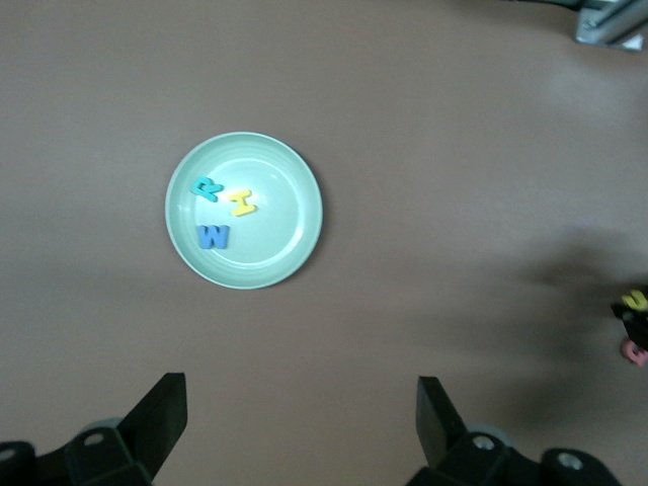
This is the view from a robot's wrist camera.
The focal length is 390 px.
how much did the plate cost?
i can't tell what the plate cost from a photo.
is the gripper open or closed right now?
it's open, with its two black fingers spread well apart.
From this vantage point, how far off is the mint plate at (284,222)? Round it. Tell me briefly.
0.52 metres.
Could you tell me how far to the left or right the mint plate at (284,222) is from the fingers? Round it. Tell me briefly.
Something like 0.05 metres to the left.
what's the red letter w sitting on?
the w is actually blue, and it's sitting on a mint green plate.
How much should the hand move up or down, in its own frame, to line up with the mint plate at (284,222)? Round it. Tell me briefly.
0.06 metres up relative to the gripper axis.
